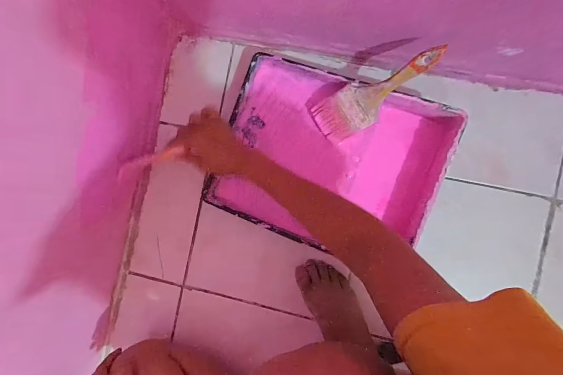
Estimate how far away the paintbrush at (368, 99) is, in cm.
45.8
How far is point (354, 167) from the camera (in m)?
0.47
